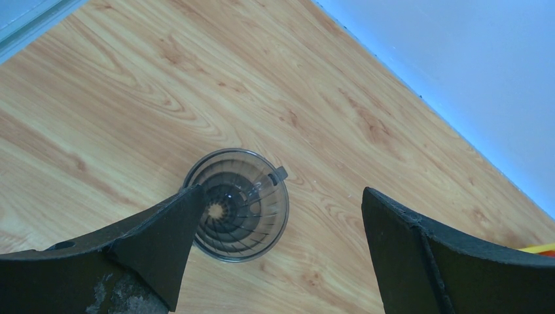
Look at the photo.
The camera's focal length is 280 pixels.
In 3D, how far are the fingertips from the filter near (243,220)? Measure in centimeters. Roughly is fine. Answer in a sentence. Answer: I'd put it at 17cm.
